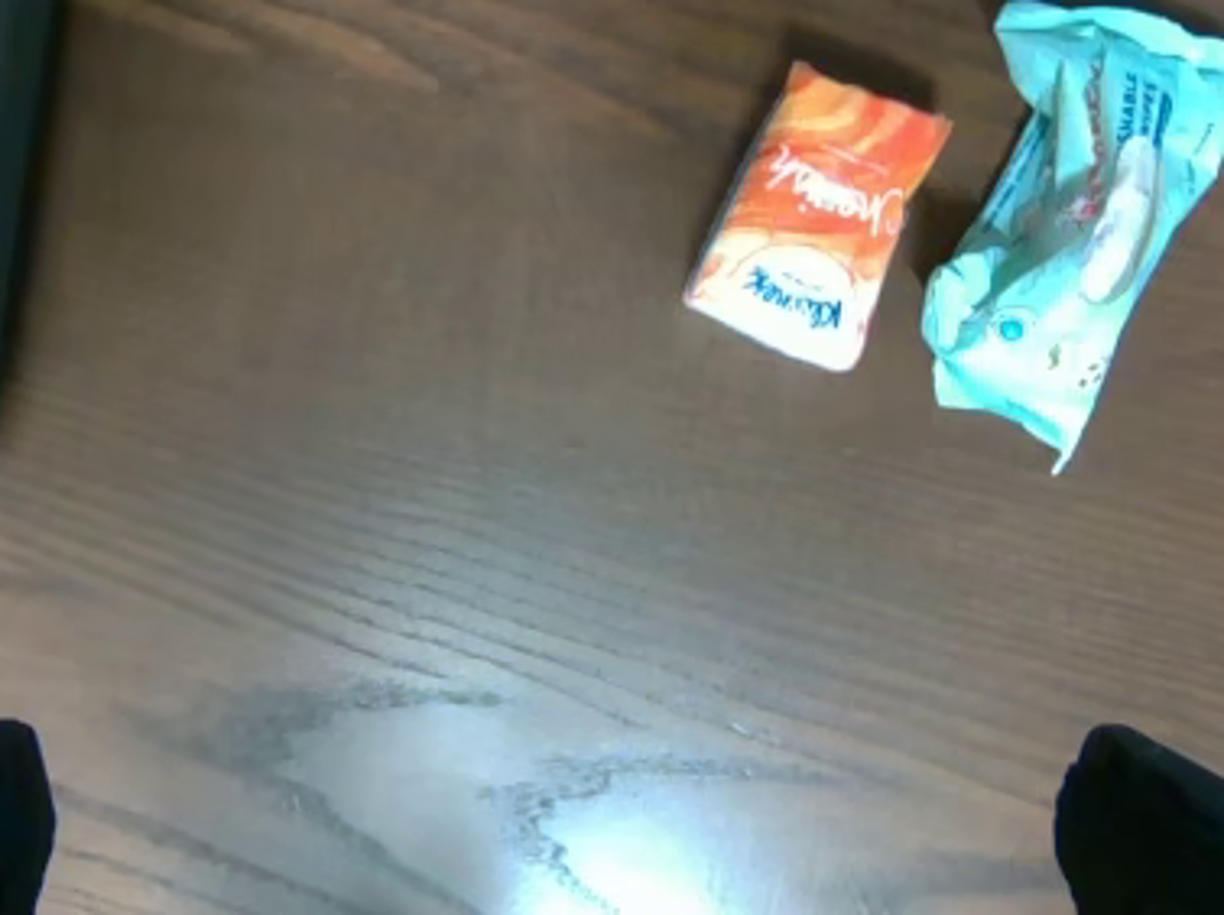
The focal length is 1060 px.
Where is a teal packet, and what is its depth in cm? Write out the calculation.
Pixel: (1137, 89)
Edge pixels: (942, 405), (1154, 18)
Size in pixels = √((1154 - 942)² + (405 - 18)²) = 441 px
Actual size ≈ 11.7 cm
Distance from the camera = focal length × actual size / size in pixels = 1060 × 11.7 / 441 = 28.1 cm
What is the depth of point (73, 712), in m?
0.345
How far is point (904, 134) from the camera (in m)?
0.285
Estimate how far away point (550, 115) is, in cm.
32.6
